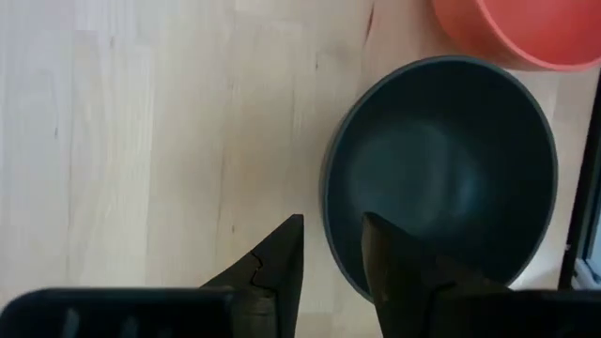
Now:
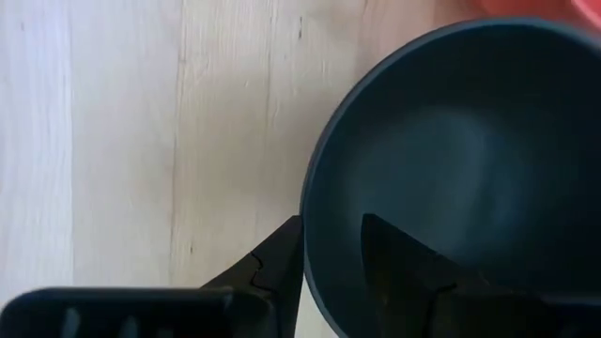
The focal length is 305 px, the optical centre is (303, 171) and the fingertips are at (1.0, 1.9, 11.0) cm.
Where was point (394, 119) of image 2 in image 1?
[387, 127]
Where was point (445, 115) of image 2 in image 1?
[421, 125]
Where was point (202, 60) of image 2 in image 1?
[245, 85]
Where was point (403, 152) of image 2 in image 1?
[394, 152]
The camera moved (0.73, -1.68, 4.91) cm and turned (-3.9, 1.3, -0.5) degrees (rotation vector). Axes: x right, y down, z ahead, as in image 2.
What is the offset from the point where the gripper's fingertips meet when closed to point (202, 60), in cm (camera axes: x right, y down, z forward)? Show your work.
Same point in image 1: (245, 85)
Lens distortion: small
With the camera's turn undone = (245, 85) rotated by (3.9, -1.3, 0.5) degrees = (237, 61)
Shift in x = 237 - 202 = 35 px
Pixels from centre = 237 - 303 = -66 px
Depth = (focal length * move right - pixels from centre * move ahead) / shift = (305 * 0.73 - (-66) * 4.91) / 35 = (222.65 - (-324.06)) / 35 = 546.71 / 35 = 15.6 cm
Right of the camera = (x - centre x) * depth / focal length = (202 - 303) * 15.6 / 305 = -5.2 cm
Down from the camera = (y - centre y) * depth / focal length = (60 - 171) * 15.6 / 305 = -5.7 cm
Offset = (right, down, depth) - fingertips = (-5.2, -5.7, 15.6) - (1.0, 1.9, 11.0) = (-6.2, -7.6, 4.6) cm
Between the fingers? no
